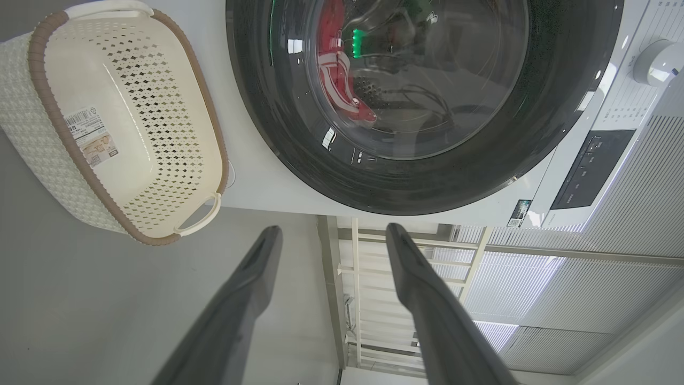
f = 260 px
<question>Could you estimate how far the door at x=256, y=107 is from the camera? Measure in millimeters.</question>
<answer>I'd say 395 millimeters.</answer>
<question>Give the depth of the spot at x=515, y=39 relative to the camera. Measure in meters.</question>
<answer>About 0.331 meters from the camera.</answer>
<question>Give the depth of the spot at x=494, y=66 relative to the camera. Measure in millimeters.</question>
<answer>That's 361 millimeters.</answer>
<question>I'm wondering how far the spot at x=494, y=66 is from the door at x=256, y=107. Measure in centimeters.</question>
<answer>My estimate is 35.2 centimeters.</answer>
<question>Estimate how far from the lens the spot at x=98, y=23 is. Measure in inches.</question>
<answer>Its depth is about 11.8 inches.</answer>
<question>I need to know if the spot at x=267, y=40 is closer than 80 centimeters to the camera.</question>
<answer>Yes</answer>
